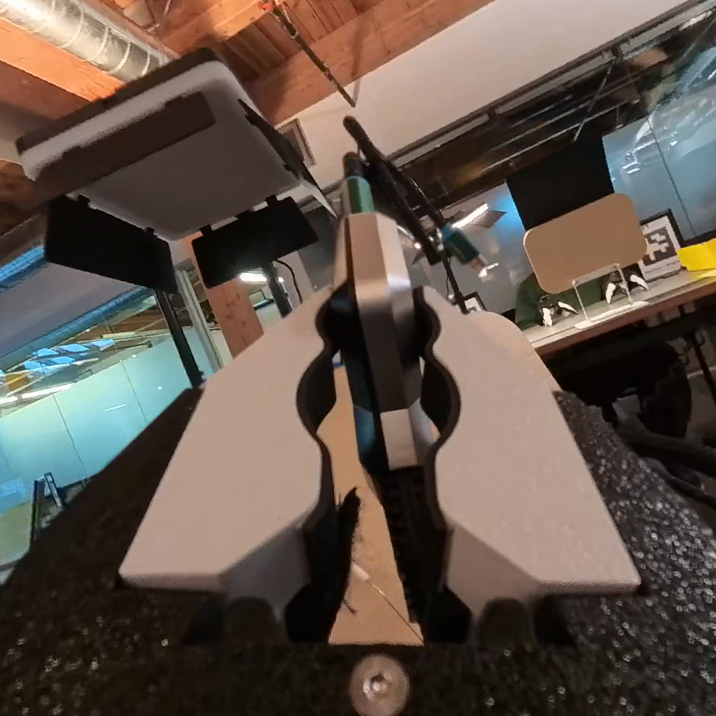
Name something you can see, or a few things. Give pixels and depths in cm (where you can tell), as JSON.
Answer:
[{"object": "green HDMI plug", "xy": [355, 191], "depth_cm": 15.2}, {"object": "stand", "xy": [165, 159]}, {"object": "silver switch", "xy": [378, 274], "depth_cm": 11.6}]

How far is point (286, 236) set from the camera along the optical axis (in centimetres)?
69.3

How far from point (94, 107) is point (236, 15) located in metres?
2.894

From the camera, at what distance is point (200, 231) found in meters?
0.694

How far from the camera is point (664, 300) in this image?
1.529 m

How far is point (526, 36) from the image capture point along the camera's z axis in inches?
137.65

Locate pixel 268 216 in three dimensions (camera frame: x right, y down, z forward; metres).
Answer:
(-0.122, -0.197, 0.687)

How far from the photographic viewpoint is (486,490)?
0.075 meters

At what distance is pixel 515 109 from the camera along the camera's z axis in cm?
369.4

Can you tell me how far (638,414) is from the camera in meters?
1.685

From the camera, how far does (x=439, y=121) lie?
3752mm

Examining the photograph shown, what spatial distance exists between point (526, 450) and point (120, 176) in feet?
1.754

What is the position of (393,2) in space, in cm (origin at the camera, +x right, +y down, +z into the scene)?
(27.2, -266.4, 361.5)

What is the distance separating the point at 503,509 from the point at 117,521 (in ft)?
0.180
